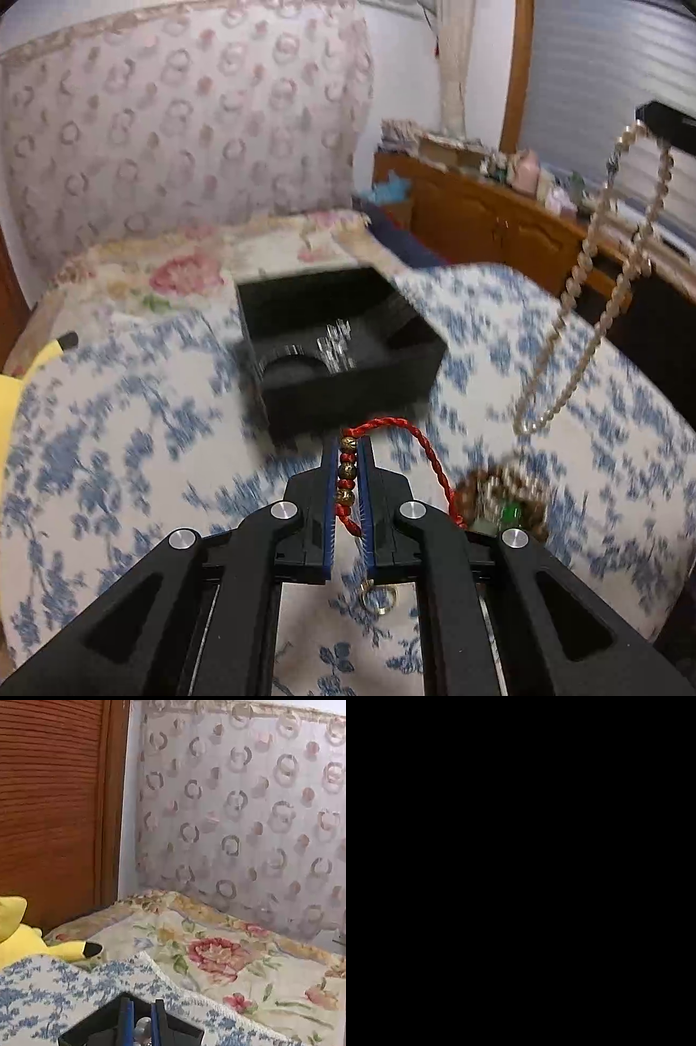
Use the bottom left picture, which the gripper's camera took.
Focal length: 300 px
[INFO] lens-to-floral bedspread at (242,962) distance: 114 cm.
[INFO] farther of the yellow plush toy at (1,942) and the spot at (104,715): The spot at (104,715).
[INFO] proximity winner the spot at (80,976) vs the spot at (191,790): The spot at (80,976).
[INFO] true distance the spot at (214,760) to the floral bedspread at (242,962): 147 cm.
